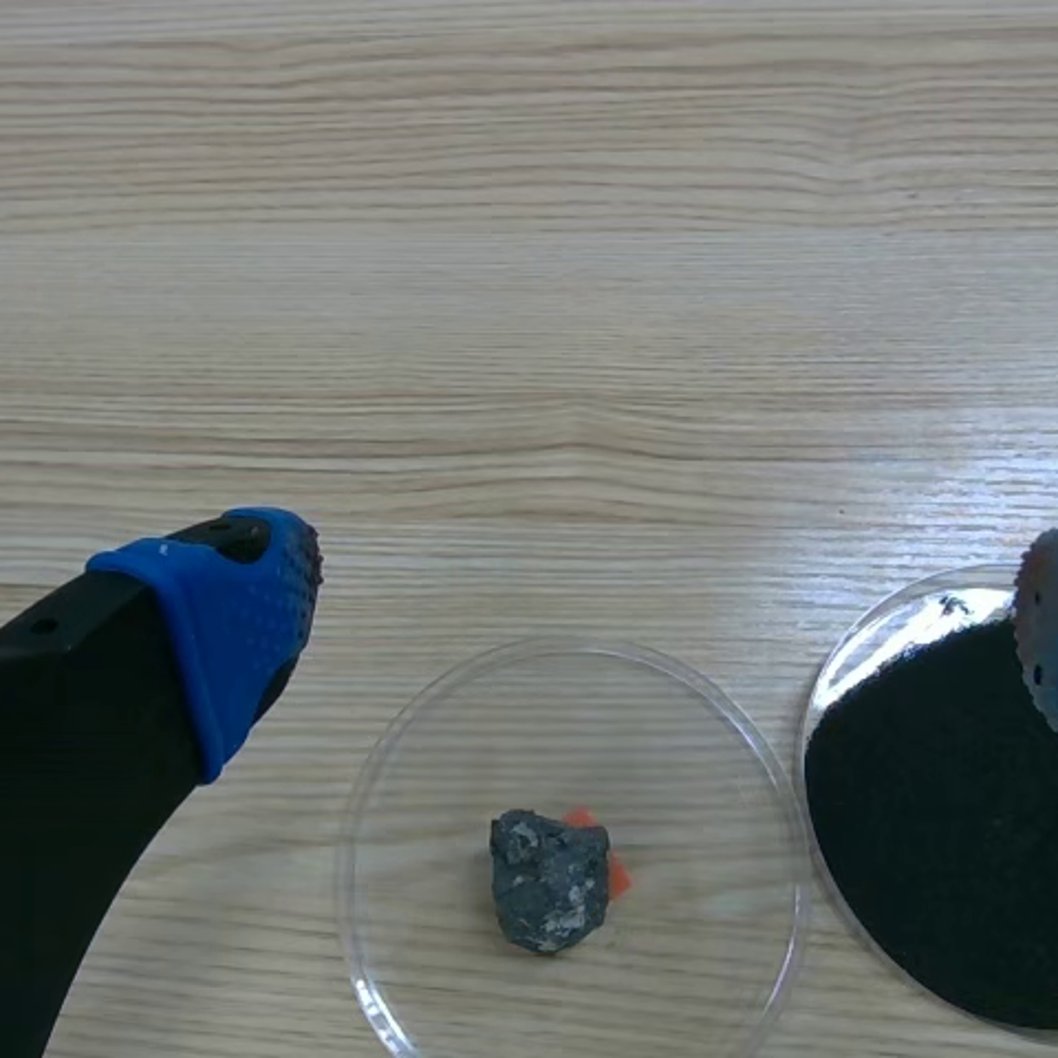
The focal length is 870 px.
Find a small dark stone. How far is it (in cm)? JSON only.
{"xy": [549, 865], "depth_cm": 15.9}
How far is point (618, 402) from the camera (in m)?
0.224
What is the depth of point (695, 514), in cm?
21.0
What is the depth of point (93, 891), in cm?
7.9
